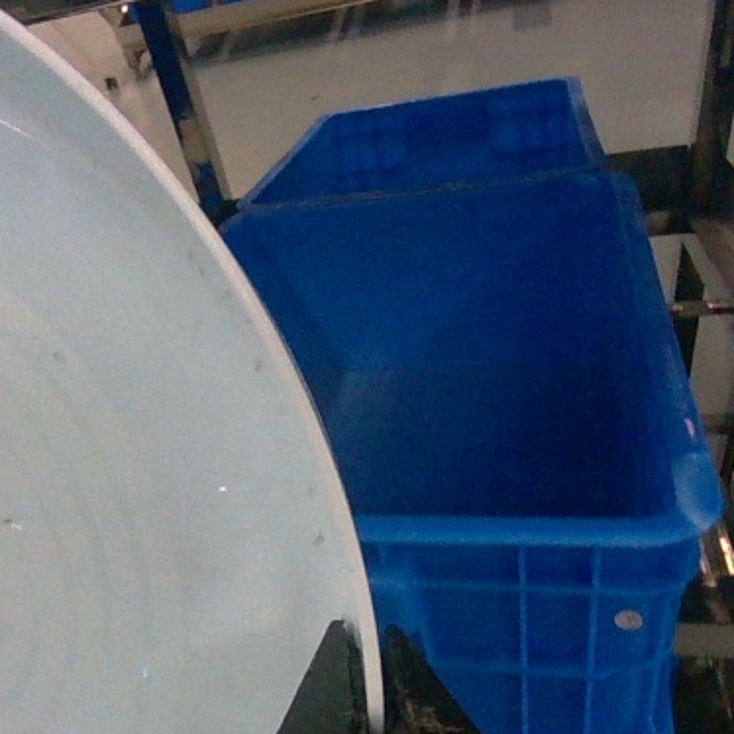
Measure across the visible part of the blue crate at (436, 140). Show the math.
Real size: about 33.1 cm
Endpoints: (284, 159), (591, 121)
Size in the image = sqrt((591 - 284)^2 + (159 - 121)^2) = 309 px
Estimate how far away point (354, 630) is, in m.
0.090
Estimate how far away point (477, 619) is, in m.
0.325
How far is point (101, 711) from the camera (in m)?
0.124
